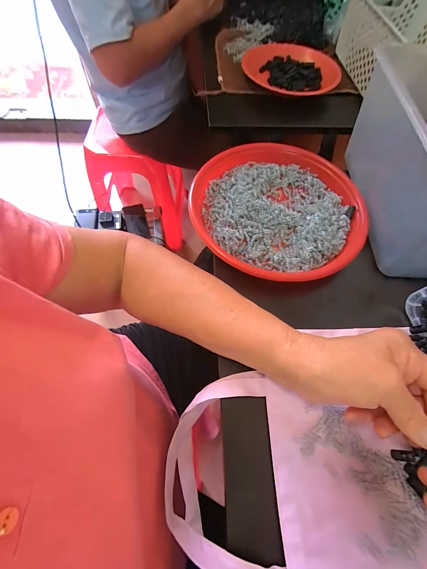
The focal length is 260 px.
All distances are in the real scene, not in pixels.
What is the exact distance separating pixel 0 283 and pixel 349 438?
316 mm

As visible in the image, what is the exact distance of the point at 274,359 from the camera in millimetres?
222

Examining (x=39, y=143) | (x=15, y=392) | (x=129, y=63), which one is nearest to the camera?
(x=15, y=392)

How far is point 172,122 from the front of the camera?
73.9 cm

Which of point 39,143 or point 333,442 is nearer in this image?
point 333,442

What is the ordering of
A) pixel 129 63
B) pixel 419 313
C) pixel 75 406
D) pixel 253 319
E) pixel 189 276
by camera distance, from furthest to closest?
1. pixel 129 63
2. pixel 419 313
3. pixel 189 276
4. pixel 253 319
5. pixel 75 406

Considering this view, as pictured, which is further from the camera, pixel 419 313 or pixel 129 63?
pixel 129 63

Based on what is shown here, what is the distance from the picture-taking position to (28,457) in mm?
155

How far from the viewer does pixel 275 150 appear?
16.28 inches

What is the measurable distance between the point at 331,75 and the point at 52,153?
1.63 m

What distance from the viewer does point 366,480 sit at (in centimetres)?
23.6

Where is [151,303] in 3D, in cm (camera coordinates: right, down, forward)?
(-6.6, 2.0, 28.0)

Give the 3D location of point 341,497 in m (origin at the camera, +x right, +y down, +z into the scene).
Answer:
(0.114, 0.190, 0.233)

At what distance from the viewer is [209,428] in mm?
883

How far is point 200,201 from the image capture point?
1.245 ft

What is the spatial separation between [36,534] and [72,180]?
6.194ft

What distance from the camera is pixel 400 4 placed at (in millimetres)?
574

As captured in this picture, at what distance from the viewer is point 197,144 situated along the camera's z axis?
75.0 cm

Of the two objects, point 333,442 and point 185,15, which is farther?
point 185,15

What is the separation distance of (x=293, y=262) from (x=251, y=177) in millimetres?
152

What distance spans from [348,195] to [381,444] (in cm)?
31.4

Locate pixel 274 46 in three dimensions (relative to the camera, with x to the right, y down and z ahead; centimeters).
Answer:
(13.5, -52.3, 57.5)

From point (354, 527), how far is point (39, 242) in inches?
14.05
